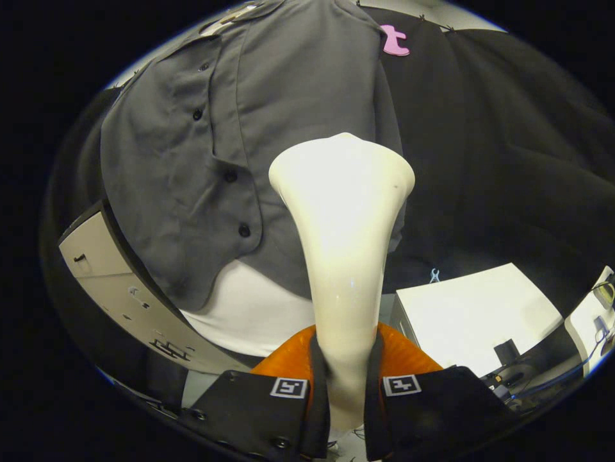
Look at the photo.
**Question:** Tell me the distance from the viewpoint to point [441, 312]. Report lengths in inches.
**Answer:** around 18.6 in

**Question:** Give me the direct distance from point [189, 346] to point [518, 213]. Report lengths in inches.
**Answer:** around 56.4 in

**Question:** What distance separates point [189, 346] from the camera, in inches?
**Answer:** around 19.6 in

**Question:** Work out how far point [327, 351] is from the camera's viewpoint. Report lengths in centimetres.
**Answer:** around 10.2 cm

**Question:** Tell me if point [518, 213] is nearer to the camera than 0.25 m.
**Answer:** no

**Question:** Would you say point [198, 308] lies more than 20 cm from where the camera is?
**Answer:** yes

